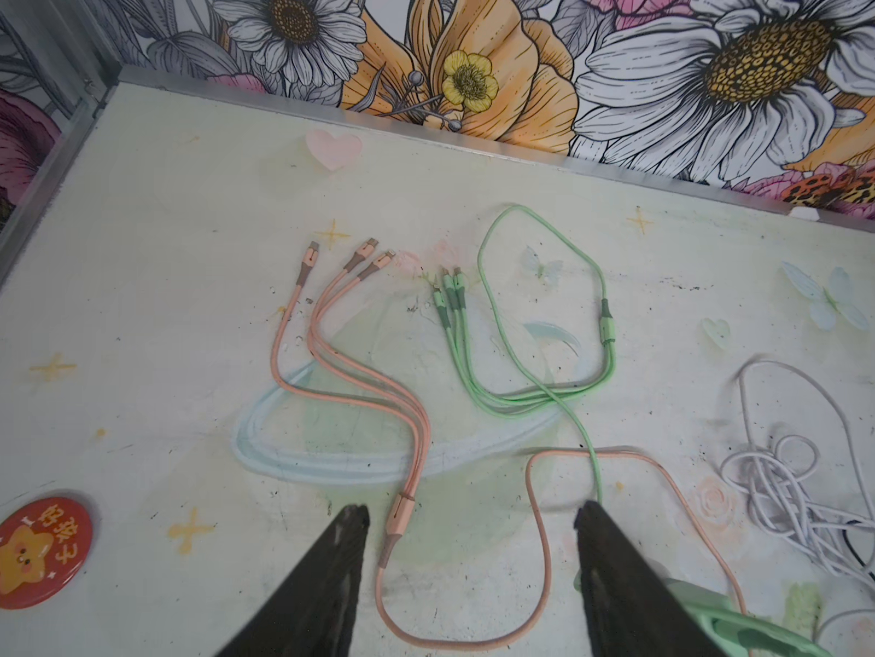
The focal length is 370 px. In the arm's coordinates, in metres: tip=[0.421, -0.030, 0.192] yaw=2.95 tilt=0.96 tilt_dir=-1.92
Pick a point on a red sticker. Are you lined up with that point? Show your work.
Red sticker: at (35, 551)
Going straight down, the gripper lands at: (410, 525)
Offset right in the image ≈ -0.202 m
Offset up in the image ≈ -0.012 m
Image right, in the arm's axes = (cos(yaw), sin(yaw)) = (cos(2.95), sin(2.95)) = (-0.982, 0.190)
Image up, in the arm's axes = (-sin(yaw), cos(yaw)) = (-0.190, -0.982)
Move = offset right · image right + offset up · image up = -0.202 · (-0.982, 0.190) + (-0.012) · (-0.190, -0.982) = (0.201, -0.027) m
Target = tip + move = (0.421, -0.030) + (0.201, -0.027) = (0.622, -0.057) m
Length of the move = √(0.201² + (-0.027)²) = 0.203 m
Lined up (within 0.02 m)? 0.203 ≥ 0.02, so no
